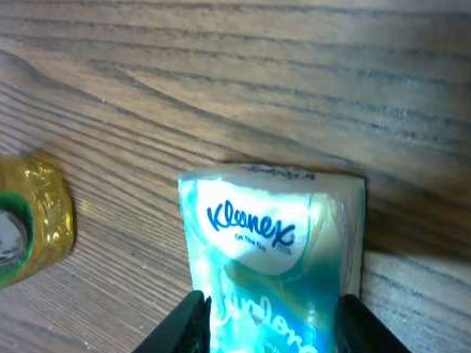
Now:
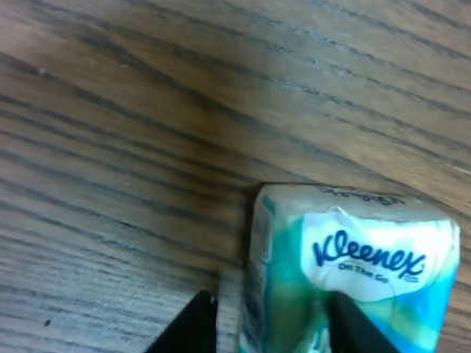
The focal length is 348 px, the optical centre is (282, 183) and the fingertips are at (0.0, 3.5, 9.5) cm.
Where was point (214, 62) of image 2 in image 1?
[179, 75]
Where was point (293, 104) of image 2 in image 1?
[234, 96]
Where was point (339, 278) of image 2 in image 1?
[236, 247]
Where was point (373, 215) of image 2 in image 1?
[252, 184]
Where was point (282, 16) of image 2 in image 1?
[213, 28]
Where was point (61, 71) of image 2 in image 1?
[110, 98]
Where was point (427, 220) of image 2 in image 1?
[304, 193]
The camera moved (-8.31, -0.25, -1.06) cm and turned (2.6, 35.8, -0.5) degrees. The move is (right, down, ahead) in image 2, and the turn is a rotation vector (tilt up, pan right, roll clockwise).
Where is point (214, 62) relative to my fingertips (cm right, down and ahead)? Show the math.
Match in image 1: (179, 75)
Lens distortion: small
Corrected for the turn = (179, 75) rotated by (-2.6, -35.8, 0.5) degrees = (-160, 35)
Shift in x = -160 - 214 = -374 px
Pixels from centre = -160 - 282 = -442 px
Depth = (focal length · move right - pixels from centre · move ahead) / shift = (348 · (-8.31) - (-442) · (-1.06)) / (-374) = (-2891.88 - 468.52) / (-374) = -3360.4 / (-374) = 9.0 cm
Right of the camera = (x - centre x) · depth / focal length = (214 - 282) · 9.0 / 348 = -1.8 cm
Down from the camera = (y - centre y) · depth / focal length = (62 - 183) · 9.0 / 348 = -3.1 cm
From the fingertips = (right, down, depth) - fingertips = (-1.8, -3.1, 9.0) - (0.0, 3.5, 9.5) = (-1.8, -6.6, -0.5) cm
Would closing now pinch that exact spot? no
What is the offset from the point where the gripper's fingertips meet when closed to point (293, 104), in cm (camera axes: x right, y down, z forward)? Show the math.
Match in image 1: (234, 96)
Lens distortion: small
Corrected for the turn = (234, 96) rotated by (-2.6, -35.8, 0.5) degrees = (-46, 83)
Shift in x = -46 - 293 = -339 px
Pixels from centre = -46 - 282 = -328 px
Depth = (focal length · move right - pixels from centre · move ahead) / shift = (348 · (-8.31) - (-328) · (-1.06)) / (-339) = (-2891.88 - 347.68) / (-339) = -3239.56 / (-339) = 9.6 cm
Right of the camera = (x - centre x) · depth / focal length = (293 - 282) · 9.6 / 348 = 0.3 cm
Down from the camera = (y - centre y) · depth / focal length = (104 - 183) · 9.6 / 348 = -2.2 cm
From the fingertips = (right, down, depth) - fingertips = (0.3, -2.2, 9.6) - (0.0, 3.5, 9.5) = (0.3, -5.7, 0.1) cm
Would closing now pinch that exact spot? no
